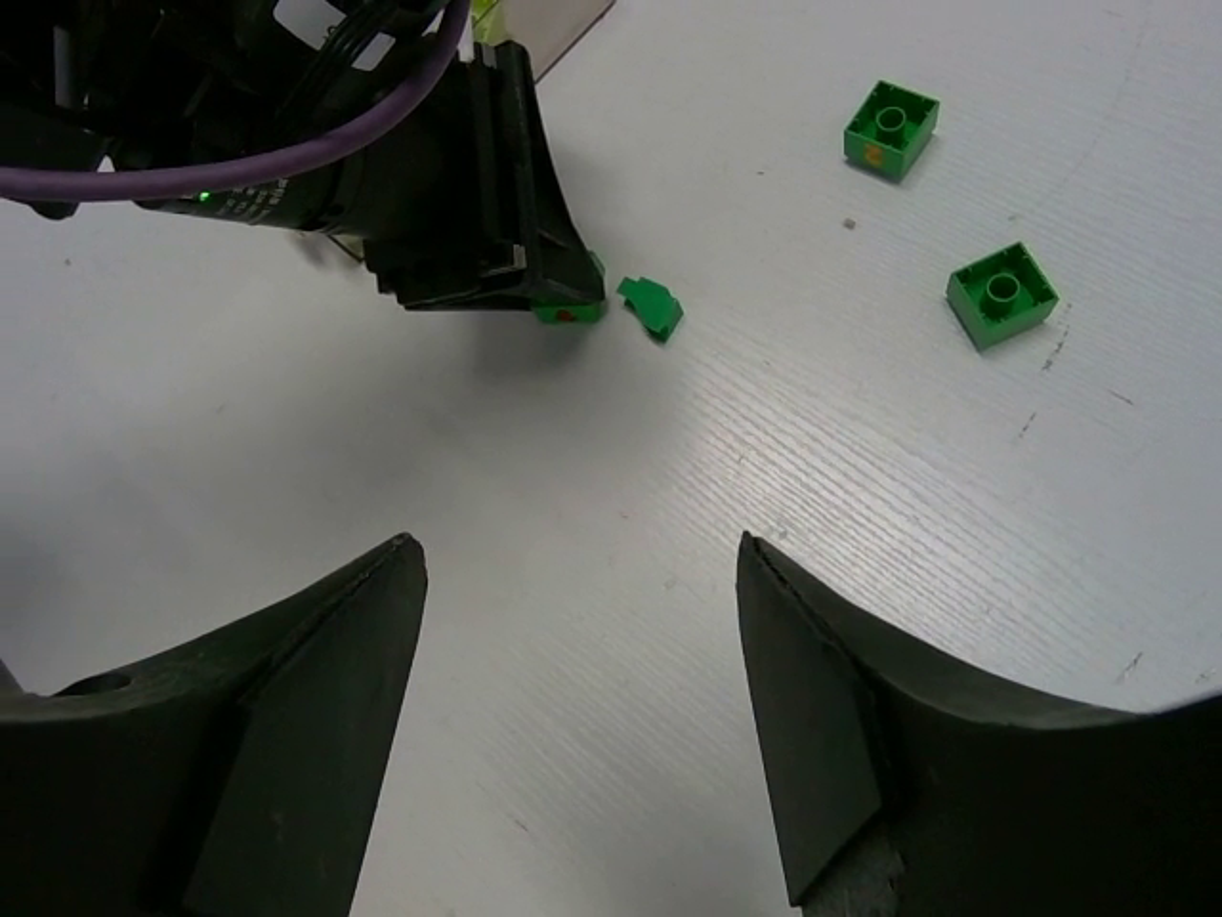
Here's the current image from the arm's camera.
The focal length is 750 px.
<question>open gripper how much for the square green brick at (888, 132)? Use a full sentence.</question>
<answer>For the square green brick at (888, 132), the width is 3.6 centimeters.</answer>
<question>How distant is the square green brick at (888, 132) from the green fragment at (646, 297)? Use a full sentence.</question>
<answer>The vector from the green fragment at (646, 297) to the square green brick at (888, 132) has a length of 13.8 centimeters.</answer>
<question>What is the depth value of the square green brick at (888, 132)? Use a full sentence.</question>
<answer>The z-distance from the camera to the square green brick at (888, 132) is 35.3 centimeters.</answer>
